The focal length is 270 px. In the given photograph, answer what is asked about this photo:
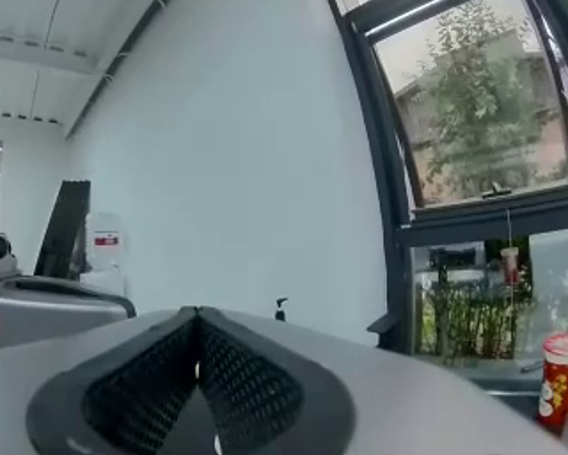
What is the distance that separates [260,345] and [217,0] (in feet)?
5.122

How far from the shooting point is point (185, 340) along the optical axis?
10.1cm

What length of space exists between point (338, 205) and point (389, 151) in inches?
11.91

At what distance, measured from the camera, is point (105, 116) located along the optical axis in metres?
1.947

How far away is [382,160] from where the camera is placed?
94.3 cm

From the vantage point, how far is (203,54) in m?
1.145

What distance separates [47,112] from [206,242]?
10.521ft

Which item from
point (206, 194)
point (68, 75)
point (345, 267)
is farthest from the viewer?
point (68, 75)

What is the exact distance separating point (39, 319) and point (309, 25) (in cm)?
109.0

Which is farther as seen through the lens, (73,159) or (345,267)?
(73,159)

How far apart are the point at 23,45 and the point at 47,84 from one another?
70.6 cm

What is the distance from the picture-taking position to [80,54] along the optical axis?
1594mm

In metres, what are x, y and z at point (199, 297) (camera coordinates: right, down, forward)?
(-0.388, 0.347, 1.249)

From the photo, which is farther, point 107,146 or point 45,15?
point 107,146

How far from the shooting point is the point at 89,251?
1536mm

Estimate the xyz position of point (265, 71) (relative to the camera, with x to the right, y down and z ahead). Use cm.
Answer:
(-4.6, -60.8, 96.0)

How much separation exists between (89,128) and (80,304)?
10.105ft

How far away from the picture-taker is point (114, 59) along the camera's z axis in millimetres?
1719

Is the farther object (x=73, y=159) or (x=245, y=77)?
(x=73, y=159)

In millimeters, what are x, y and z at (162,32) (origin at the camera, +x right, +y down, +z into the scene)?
(-735, -1289, 1350)

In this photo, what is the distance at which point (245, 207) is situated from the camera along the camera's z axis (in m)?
1.067

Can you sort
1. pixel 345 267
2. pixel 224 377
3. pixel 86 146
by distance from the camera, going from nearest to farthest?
1. pixel 224 377
2. pixel 345 267
3. pixel 86 146

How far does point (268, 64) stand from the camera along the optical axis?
946 millimetres
